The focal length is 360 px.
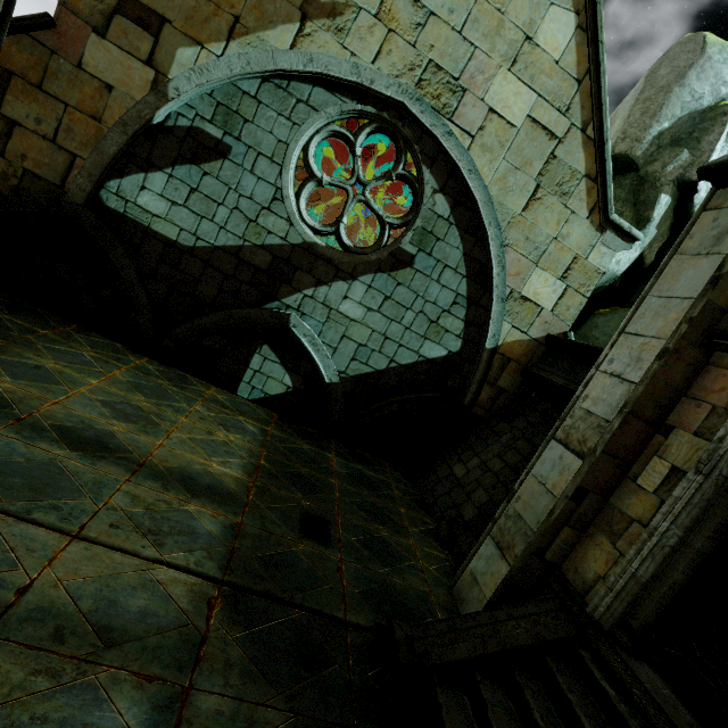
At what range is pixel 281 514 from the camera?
5.08 m

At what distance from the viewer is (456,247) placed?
25.8 feet

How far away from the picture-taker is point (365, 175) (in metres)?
12.8

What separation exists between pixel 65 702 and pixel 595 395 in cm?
572

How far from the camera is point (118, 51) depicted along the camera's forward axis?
20.7 feet

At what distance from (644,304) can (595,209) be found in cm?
447

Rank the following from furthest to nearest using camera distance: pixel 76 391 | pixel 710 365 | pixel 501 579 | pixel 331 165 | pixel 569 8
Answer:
pixel 331 165 > pixel 569 8 > pixel 76 391 > pixel 501 579 > pixel 710 365

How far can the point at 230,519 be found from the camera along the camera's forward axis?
4.52 meters

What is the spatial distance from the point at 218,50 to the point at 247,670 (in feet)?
29.5

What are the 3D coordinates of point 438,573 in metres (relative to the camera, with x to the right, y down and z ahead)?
(1.16, 3.26, 5.66)

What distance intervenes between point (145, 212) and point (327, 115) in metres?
3.96

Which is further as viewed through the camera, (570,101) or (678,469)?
(570,101)

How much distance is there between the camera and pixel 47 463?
3.93 metres

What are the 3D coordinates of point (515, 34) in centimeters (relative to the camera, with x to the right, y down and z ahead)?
(291, -631, 698)

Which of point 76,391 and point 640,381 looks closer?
point 640,381

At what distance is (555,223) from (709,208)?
3.69m

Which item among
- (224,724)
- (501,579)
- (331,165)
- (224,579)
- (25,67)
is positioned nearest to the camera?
(224,724)

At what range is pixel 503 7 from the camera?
684 centimetres

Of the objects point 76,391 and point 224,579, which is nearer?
point 224,579

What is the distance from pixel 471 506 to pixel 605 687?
354cm

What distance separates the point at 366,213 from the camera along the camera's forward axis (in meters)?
13.1

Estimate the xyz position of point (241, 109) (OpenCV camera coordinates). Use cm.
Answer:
(-228, -475, 680)

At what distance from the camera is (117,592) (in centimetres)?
310
